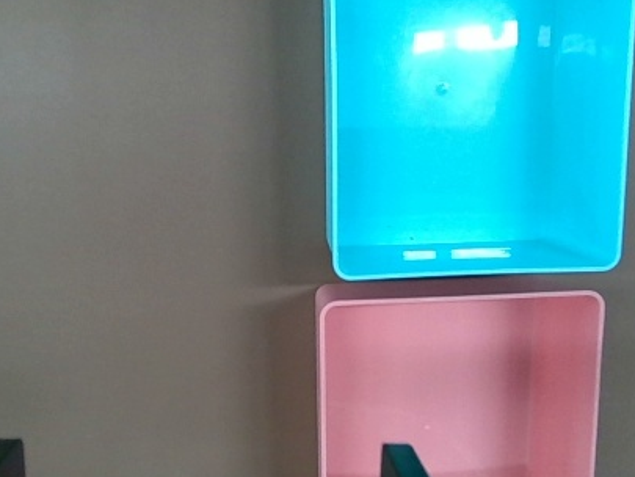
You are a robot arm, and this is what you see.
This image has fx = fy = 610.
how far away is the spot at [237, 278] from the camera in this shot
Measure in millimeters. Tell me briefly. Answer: The distance between the lens and the spot at [237, 278] is 591 millimeters.
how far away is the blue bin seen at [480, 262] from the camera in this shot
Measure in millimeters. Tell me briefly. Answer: The distance between the lens and the blue bin seen at [480, 262] is 544 millimeters.
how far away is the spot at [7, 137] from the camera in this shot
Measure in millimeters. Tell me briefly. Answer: The distance between the lens and the spot at [7, 137] is 543 millimeters.
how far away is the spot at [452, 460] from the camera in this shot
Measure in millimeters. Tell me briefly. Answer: The distance between the lens and the spot at [452, 460] is 647 millimeters.
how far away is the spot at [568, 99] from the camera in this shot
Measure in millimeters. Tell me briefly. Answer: The distance between the lens and the spot at [568, 99] is 586 millimeters.
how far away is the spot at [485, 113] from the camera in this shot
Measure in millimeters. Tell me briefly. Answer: The distance between the lens and the spot at [485, 113] is 600 millimeters.
